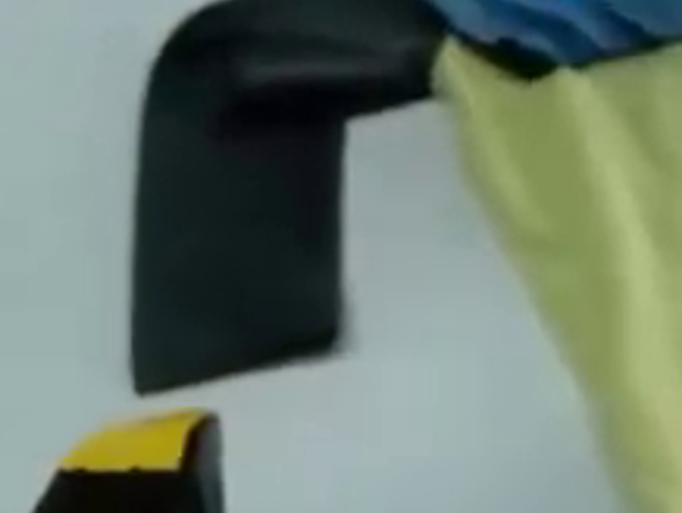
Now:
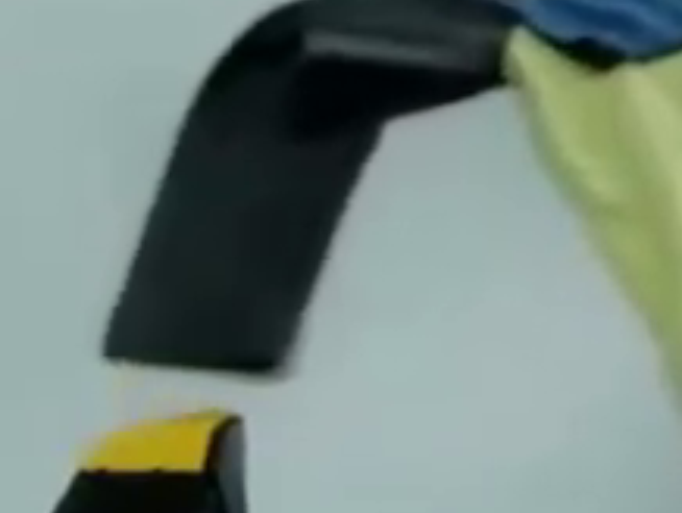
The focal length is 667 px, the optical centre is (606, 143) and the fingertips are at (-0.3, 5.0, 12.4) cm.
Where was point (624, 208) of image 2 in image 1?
[554, 238]
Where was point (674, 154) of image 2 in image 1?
[612, 175]
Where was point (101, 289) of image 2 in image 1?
[81, 282]
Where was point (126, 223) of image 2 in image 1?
[109, 211]
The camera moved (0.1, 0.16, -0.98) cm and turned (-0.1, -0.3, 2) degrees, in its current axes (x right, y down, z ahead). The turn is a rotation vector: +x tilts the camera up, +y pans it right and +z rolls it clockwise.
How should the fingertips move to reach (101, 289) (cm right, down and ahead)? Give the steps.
Same point in image 1: (81, 282)
Lens distortion: too large to triangulate
Depth by eye ≈ 21.5 cm
Right of the camera ≈ -21.2 cm
Down from the camera ≈ 6.1 cm
From the fingertips = (right, down, depth) − fingertips = (-21.2, 6.1, 21.5) − (-0.3, 5.0, 12.4) = (-20.9, 1.1, 9.1) cm
Would the fingertips close on that exact spot? no
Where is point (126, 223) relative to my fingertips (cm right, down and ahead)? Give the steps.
Same point in image 1: (109, 211)
Lens distortion: too large to triangulate
Depth by eye ≈ 24.1 cm
Right of the camera ≈ -21.6 cm
Down from the camera ≈ 3.6 cm
From the fingertips = (right, down, depth) − fingertips = (-21.6, 3.6, 24.1) − (-0.3, 5.0, 12.4) = (-21.3, -1.4, 11.7) cm
Would the fingertips close on that exact spot? no
